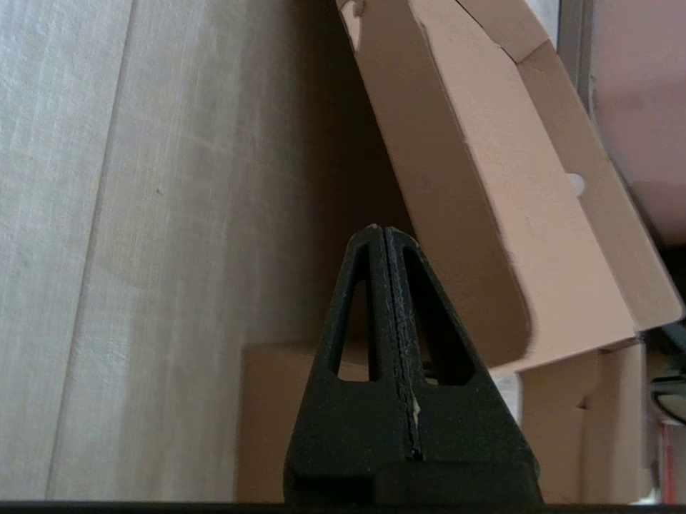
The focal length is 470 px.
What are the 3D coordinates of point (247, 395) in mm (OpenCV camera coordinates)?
(-49, 71, 237)

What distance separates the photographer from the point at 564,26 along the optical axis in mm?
670

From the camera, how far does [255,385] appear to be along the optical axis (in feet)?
0.769

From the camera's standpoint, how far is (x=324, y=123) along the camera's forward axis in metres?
0.304

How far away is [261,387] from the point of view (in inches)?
9.09

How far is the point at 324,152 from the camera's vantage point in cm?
30.2

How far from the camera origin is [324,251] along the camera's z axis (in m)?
0.295

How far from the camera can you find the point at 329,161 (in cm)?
30.5

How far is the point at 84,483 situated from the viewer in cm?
17.8

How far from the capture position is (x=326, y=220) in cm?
29.8
